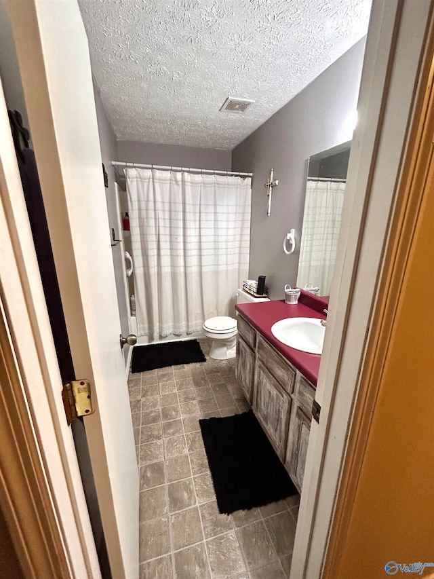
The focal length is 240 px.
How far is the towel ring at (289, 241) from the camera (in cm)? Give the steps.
Edges: (290, 229), (290, 254)
Actual span: about 22.0 cm
Span in pixels = 254 - 229 = 25 px
Distance from the camera = focal length * actual span / span in pixels = 240 * 22.0 / 25 = 211.2 cm
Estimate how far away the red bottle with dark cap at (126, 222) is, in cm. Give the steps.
Edges: (126, 211), (127, 231)
Actual span: about 23.4 cm
Span in pixels = sqrt((127 - 126)^2 + (231 - 211)^2) = 20 px
Distance from the camera = focal length * actual span / span in pixels = 240 * 23.4 / 20 = 280.8 cm
